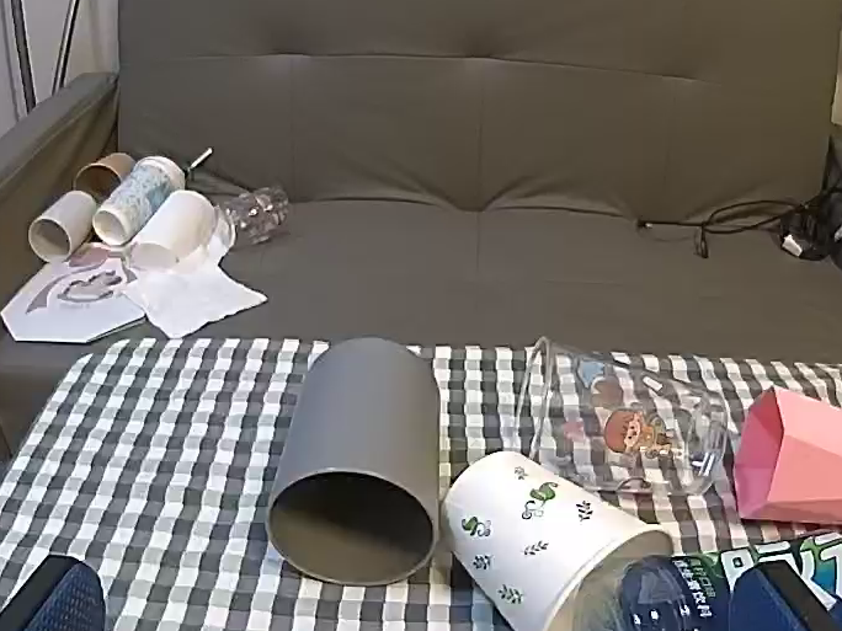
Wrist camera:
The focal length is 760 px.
Input: Where should a robot be, left or right of the white paper cup seen at <59, 231>, to push it away from the side edge of the picture it's nearest?
Output: Left.
Input: Which fits the blank to make this true, closer to or farther from: 'the grey cup seen at <353, 503> is ___ the camera than the white paper cup seen at <59, 231>'?
Output: Closer to.
Input: If we want the white paper cup seen at <59, 231> and the grey cup seen at <353, 503> less likely to touch, which way should the white paper cup seen at <59, 231> be nudged sideways in the picture, left or right?
Output: Left.
Input: If this photo were rotated 180 degrees, which would then sit nearer the top edge, the grey cup seen at <353, 503> or the white paper cup seen at <59, 231>?
Output: The grey cup.
